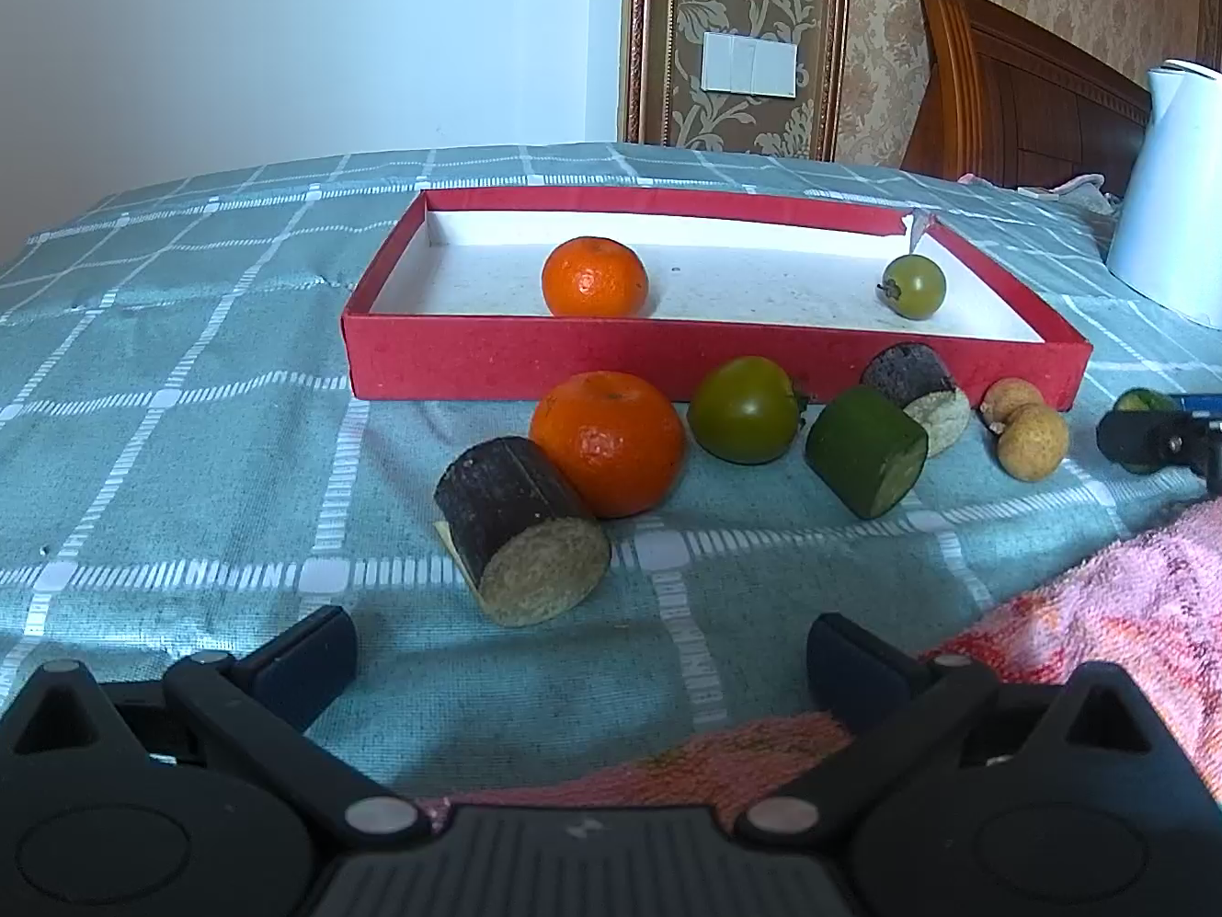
### If this photo were flipped left-to-right, would the green cut fruit at (869, 453) be to the left or right of the dark cut cylinder at (527, 544)?
left

### A horizontal scan of the image sees the green cut fruit at (869, 453) before the dark cut cylinder at (527, 544). At which edge, left or right, does the scan finish?
left

### Moving the wooden headboard at (1017, 108) away from the photo's centre by pulling: which side is the puller on, left or right?
right

### Is the wooden headboard at (1017, 108) less or more of a hazard to an arm working on the right side of the view than to one on the left?
more

